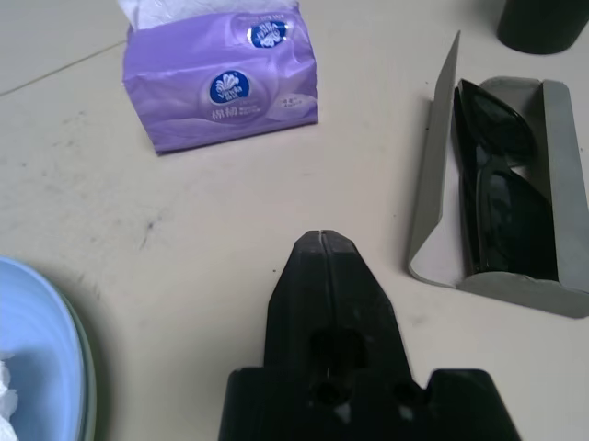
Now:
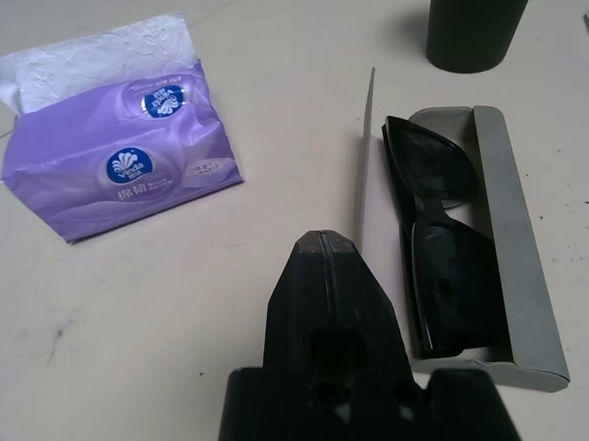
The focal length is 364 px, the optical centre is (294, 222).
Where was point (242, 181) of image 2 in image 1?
[316, 122]
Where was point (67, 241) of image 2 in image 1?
[156, 151]
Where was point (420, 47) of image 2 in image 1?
[491, 26]
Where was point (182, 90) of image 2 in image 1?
[286, 26]
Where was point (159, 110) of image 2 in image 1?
[262, 42]
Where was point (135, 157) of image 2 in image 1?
[237, 80]
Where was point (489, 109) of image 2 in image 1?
[557, 84]
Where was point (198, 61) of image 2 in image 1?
[297, 4]
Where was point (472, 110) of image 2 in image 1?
[541, 84]
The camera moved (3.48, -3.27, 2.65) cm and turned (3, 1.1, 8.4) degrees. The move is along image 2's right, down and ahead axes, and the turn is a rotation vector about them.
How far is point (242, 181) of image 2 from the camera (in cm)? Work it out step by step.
Match in image 1: (316, 122)
Lens distortion: small
With the camera's turn undone = (316, 122) rotated by (-3, -1.1, -8.4) degrees = (296, 141)
Disparity in x = 296 − 242 = 54 px
Pixels from centre = 296 − 294 = 2 px
Depth = (focal length × move right − pixels from centre × move ahead) ÷ disparity = (364 × 3.48 − 2 × 2.65) ÷ 54 = (1266.72 − 5.3) ÷ 54 = 1261.42 ÷ 54 = 23.4 cm
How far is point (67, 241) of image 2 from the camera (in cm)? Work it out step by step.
Match in image 1: (156, 151)
Lens distortion: small
With the camera's turn undone = (156, 151) rotated by (-3, -1.1, -8.4) degrees = (141, 191)
Disparity in x = 141 − 67 = 74 px
Pixels from centre = 141 − 294 = -153 px
Depth = (focal length × move right − pixels from centre × move ahead) ÷ disparity = (364 × 3.48 − (-153) × 2.65) ÷ 74 = (1266.72 − (-405.45)) ÷ 74 = 1672.17 ÷ 74 = 22.6 cm
